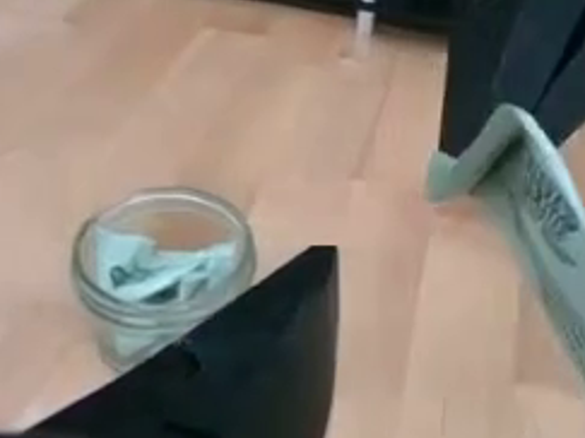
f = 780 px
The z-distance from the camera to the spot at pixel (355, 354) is 34 centimetres.
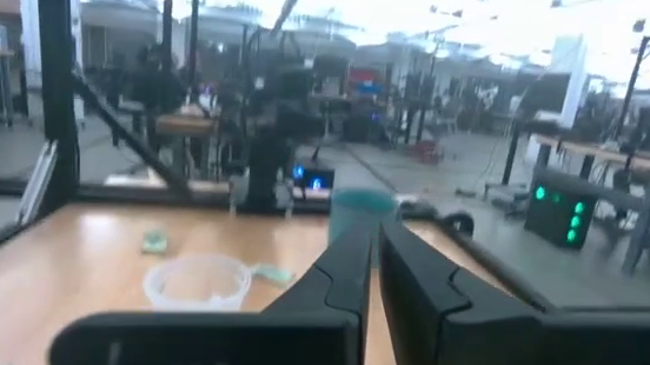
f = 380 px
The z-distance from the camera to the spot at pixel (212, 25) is 264 centimetres.
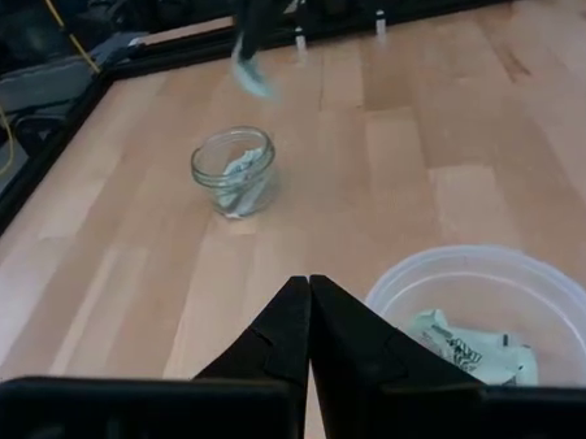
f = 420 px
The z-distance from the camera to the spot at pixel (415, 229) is 32 centimetres.
